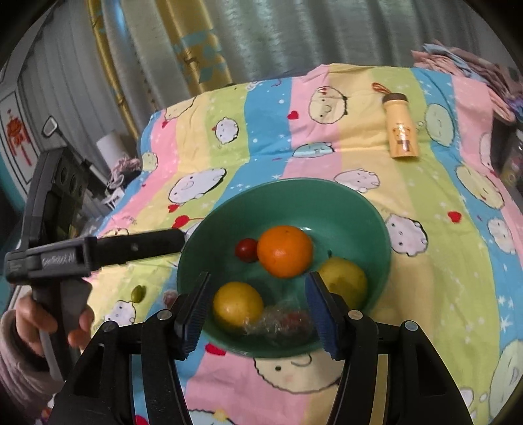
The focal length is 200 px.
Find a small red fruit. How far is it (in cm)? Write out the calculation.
Location: (247, 250)
Opposite edges: (245, 238), (246, 262)
Span in the image = √((246 - 245)² + (262 - 238)²) = 24 px
Real span ≈ 3.2 cm
Depth = focal length × real span / span in the image = 200 × 3.2 / 24 = 26.7 cm
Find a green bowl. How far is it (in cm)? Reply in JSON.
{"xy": [376, 226], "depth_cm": 16.3}
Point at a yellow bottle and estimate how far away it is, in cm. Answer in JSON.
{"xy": [401, 127], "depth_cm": 29.4}
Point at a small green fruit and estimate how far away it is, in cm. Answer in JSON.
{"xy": [138, 293], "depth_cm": 26.7}
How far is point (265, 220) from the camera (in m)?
0.28
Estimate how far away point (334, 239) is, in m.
0.23
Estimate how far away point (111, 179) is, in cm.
69.5
